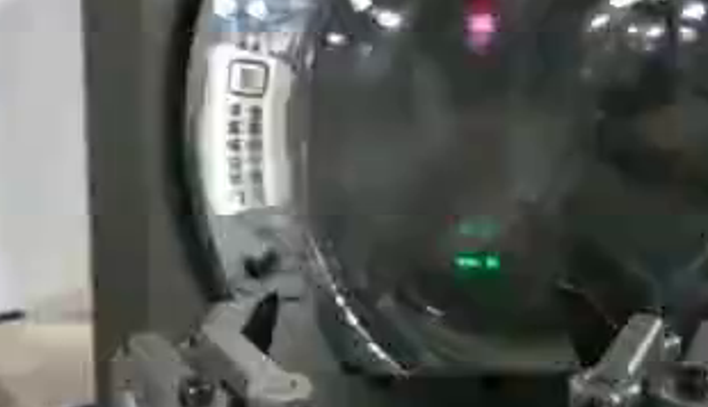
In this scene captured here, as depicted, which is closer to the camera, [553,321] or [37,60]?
[553,321]

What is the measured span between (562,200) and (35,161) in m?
0.959

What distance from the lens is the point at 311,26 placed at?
0.496 meters

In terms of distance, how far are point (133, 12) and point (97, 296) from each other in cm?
19.2

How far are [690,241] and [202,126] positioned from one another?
38.3cm

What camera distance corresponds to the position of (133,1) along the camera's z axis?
483mm

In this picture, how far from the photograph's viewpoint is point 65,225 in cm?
126.9

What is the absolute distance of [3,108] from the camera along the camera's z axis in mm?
1233

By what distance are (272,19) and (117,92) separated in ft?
0.369

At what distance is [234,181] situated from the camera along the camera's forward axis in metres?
0.501

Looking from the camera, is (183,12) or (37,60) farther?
(37,60)

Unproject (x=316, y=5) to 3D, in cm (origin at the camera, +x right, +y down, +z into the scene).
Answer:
(-2.5, -13.2, 49.4)

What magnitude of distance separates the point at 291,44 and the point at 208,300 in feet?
0.592

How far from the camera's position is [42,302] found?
1.242m

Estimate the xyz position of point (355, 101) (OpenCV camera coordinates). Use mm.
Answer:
(1, -71, 523)

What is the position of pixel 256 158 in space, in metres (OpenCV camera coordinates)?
(-0.063, -0.030, 0.500)

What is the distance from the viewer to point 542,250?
22.70 inches

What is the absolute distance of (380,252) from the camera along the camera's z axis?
1.795 ft

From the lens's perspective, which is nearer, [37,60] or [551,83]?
[551,83]

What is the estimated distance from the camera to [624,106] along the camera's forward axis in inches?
22.20

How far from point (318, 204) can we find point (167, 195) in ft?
0.328
